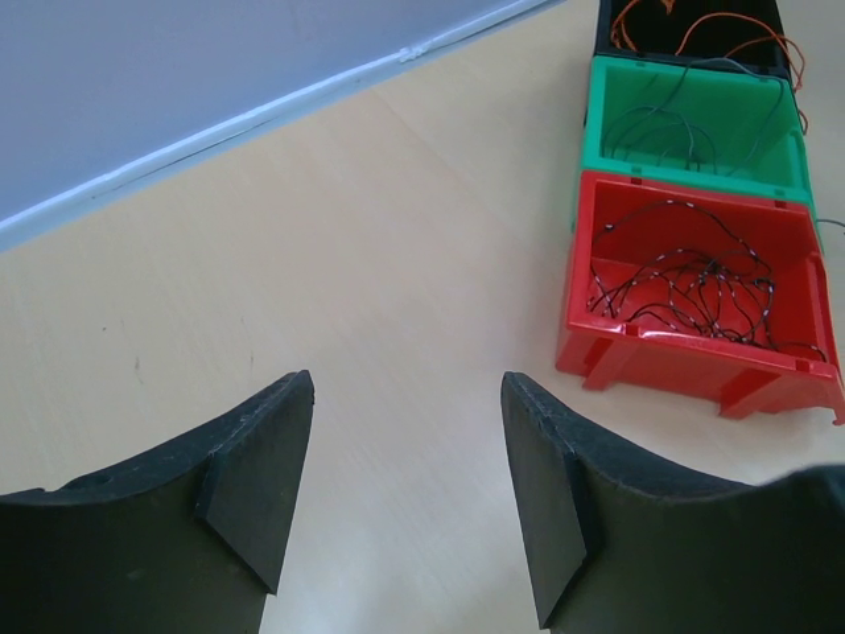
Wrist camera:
How far sideways must you move the gripper to be aligned with the red plastic bin seen at x=605, y=349? (in m)
=> 0.110 right
What is the projected distance from the fingertips to the red plastic bin seen at x=605, y=349 along the approach direction? (in m)
=> 0.096
